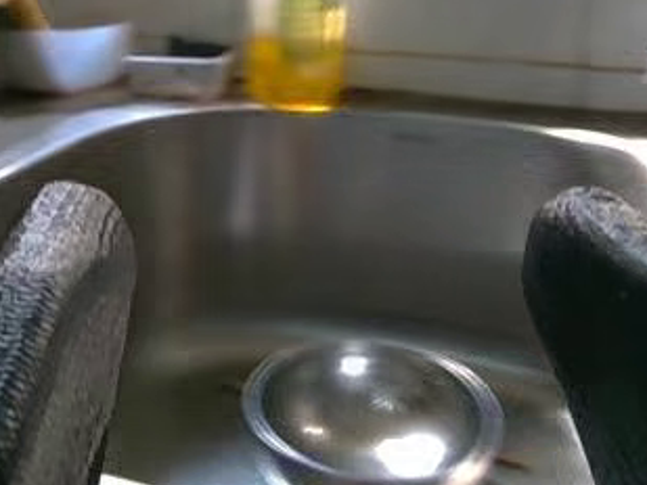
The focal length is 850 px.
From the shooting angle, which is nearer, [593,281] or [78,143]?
[593,281]

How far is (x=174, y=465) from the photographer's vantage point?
22.21 inches

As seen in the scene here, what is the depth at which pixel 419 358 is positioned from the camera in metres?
0.591

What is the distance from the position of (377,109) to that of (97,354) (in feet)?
1.906

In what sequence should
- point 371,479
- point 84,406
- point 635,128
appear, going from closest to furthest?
point 84,406, point 371,479, point 635,128

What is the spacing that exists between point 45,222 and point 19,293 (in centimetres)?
1.6

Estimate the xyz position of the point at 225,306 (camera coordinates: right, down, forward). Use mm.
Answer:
(-77, 49, 667)

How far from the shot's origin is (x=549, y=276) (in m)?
0.102

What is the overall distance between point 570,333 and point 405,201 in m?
0.561

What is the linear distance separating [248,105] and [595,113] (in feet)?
0.868

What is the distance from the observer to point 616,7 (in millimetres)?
630

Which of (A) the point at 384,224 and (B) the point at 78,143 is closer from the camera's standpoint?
(B) the point at 78,143

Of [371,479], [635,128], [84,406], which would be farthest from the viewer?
[635,128]

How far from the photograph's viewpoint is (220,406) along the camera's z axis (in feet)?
2.040

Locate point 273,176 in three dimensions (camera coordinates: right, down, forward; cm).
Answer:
(-3.9, -5.2, 65.7)

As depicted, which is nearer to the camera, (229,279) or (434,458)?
(434,458)

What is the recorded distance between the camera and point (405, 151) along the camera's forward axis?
2.117 ft

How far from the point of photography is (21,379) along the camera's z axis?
63 millimetres

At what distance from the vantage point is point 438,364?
58.6cm

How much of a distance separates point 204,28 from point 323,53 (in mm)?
134

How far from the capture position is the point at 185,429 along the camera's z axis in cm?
59.4

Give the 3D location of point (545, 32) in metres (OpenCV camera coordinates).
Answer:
(0.169, -0.161, 0.648)

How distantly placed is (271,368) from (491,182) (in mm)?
215
